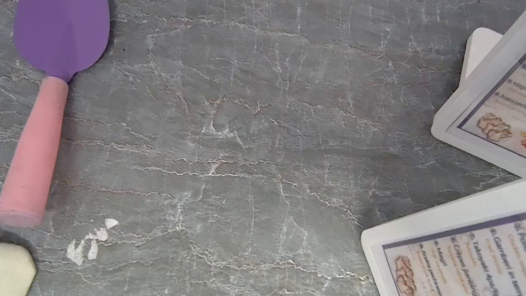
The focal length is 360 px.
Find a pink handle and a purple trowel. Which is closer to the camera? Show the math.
Pink handle: pixel (28, 178), depth ≈ 23.1 cm
Purple trowel: pixel (61, 26), depth ≈ 28.3 cm
Comparison: 23.1 < 28.3
Answer: pink handle
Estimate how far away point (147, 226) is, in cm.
26.2
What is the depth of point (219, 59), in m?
0.30
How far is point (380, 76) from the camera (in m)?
0.31
